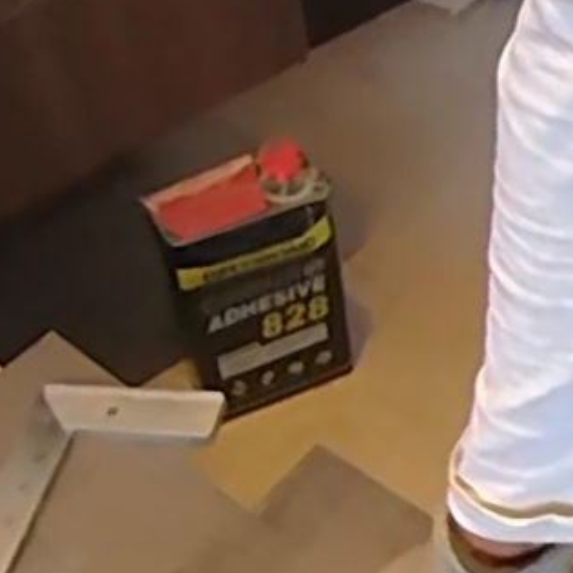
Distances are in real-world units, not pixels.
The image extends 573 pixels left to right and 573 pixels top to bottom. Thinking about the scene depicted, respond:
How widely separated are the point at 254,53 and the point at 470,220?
1.450 ft

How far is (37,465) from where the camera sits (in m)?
0.77

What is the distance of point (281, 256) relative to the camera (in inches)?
45.30

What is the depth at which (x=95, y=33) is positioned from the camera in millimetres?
1072

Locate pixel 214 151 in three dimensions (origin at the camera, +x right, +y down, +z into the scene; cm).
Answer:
(-9.1, -17.4, 153.3)

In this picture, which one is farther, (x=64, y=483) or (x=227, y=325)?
(x=227, y=325)

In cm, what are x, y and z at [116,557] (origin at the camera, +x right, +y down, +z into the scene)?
(-10.3, 16.6, 72.3)

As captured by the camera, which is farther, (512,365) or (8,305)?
(8,305)

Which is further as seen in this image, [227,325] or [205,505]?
[227,325]

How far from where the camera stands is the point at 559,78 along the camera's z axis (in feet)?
1.12

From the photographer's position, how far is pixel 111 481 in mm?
761

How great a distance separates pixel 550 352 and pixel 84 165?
852 millimetres

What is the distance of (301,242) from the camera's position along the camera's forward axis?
1.15 m

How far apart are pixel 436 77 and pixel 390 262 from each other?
1.304 feet

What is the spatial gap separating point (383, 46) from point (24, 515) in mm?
1194

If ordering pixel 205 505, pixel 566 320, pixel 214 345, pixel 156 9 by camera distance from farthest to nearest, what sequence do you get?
pixel 214 345
pixel 156 9
pixel 205 505
pixel 566 320

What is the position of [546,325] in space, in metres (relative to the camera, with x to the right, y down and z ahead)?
(0.088, 0.013, 0.390)

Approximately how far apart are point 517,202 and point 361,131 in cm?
126.9

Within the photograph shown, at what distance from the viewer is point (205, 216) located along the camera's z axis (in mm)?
1129

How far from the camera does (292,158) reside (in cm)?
116.7

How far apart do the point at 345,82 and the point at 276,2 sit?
49.9cm

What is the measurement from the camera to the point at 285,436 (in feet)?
4.19

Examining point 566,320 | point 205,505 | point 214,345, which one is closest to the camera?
point 566,320
